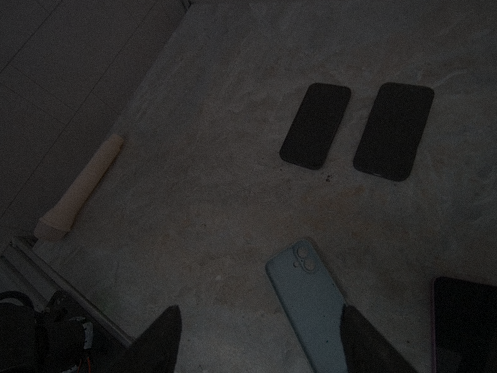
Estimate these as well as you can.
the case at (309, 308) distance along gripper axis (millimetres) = 122
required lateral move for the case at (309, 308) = right
